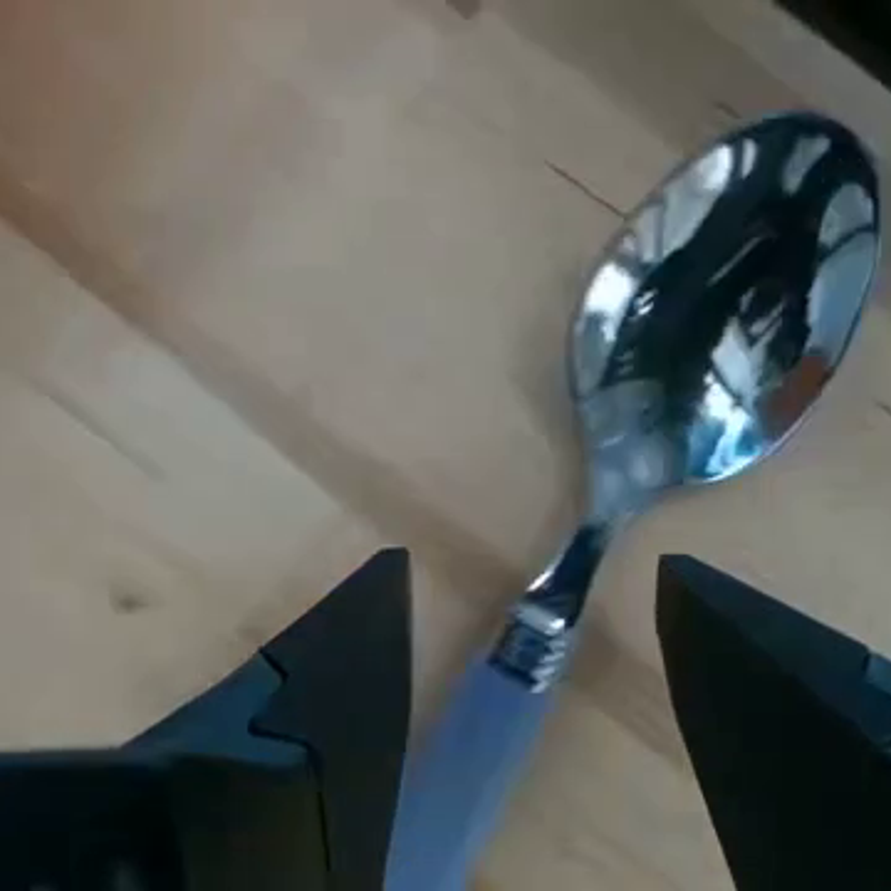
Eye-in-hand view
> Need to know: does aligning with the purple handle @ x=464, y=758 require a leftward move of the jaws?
Yes
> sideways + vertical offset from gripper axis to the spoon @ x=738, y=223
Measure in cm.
Right 2.3 centimetres, up 4.6 centimetres
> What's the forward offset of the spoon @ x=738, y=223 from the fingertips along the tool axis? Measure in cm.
About 1.1 centimetres
